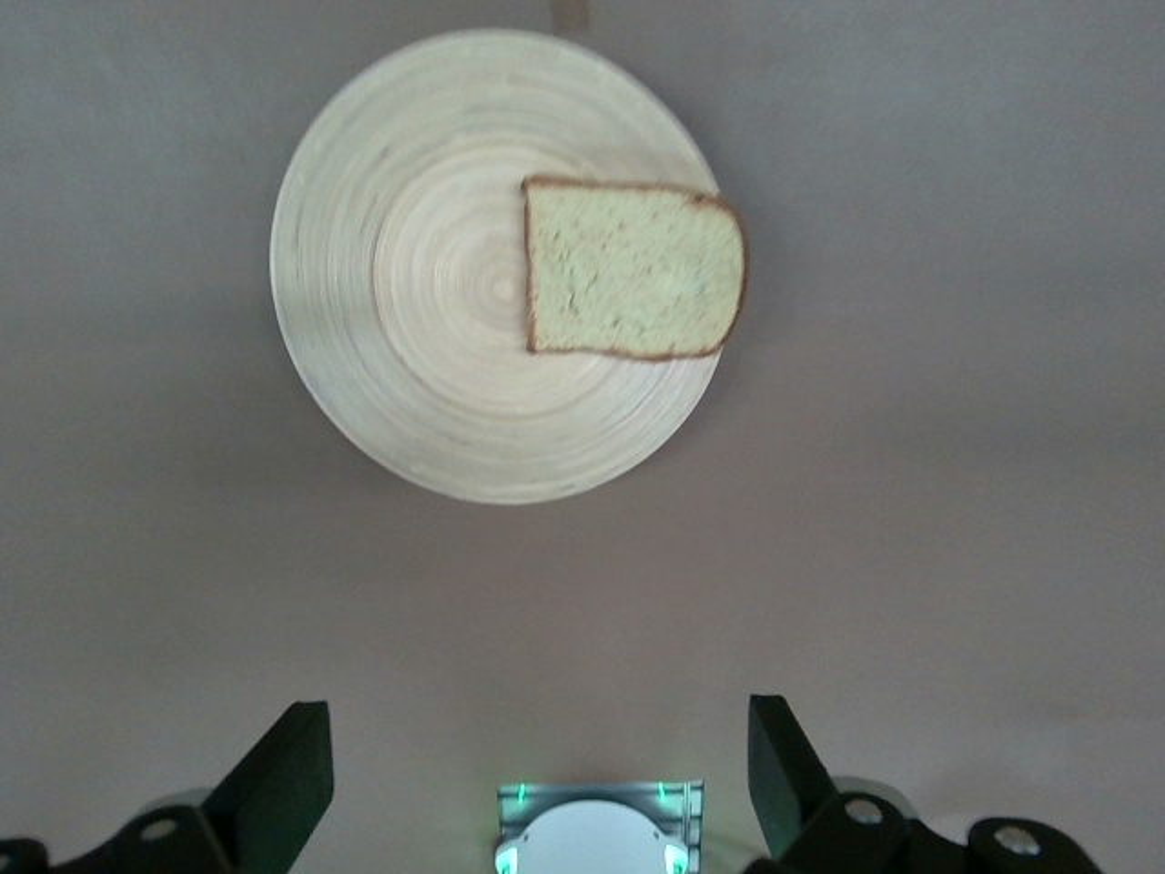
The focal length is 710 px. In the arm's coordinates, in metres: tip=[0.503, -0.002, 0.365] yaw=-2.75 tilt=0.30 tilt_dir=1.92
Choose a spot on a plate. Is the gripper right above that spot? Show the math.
Plate: at (410, 310)
Spot straight below the gripper: (577, 348)
Offset right in the image ≈ -0.117 m
Offset up in the image ≈ 0.022 m
Image right, in the arm's axes = (cos(yaw), sin(yaw)) = (cos(-2.75), sin(-2.75)) = (-0.924, -0.382)
Image up, in the arm's axes = (-sin(yaw), cos(yaw)) = (0.382, -0.924)
Move = offset right × image right + offset up × image up = -0.117 × (-0.924, -0.382) + 0.022 × (0.382, -0.924) = (0.117, 0.024) m
Target = tip + move = (0.503, -0.002) + (0.117, 0.024) = (0.620, 0.022) m
Length of the move = √(0.117² + 0.024²) = 0.119 m
Lined up (within 0.02 m)? 0.119 ≥ 0.02, so no
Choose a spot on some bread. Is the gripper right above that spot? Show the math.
Bread: at (636, 272)
Spot straight below the gripper: (577, 348)
Offset right in the image ≈ 0.038 m
Offset up in the image ≈ 0.051 m
Image right, in the arm's axes = (cos(yaw), sin(yaw)) = (cos(-2.75), sin(-2.75)) = (-0.924, -0.382)
Image up, in the arm's axes = (-sin(yaw), cos(yaw)) = (0.382, -0.924)
Move = offset right × image right + offset up × image up = 0.038 × (-0.924, -0.382) + 0.051 × (0.382, -0.924) = (-0.016, -0.062) m
Target = tip + move = (0.503, -0.002) + (-0.016, -0.062) = (0.487, -0.064) m
Length of the move = √((-0.016)² + (-0.062)²) = 0.064 m
Lined up (within 0.02 m)? 0.064 ≥ 0.02, so no
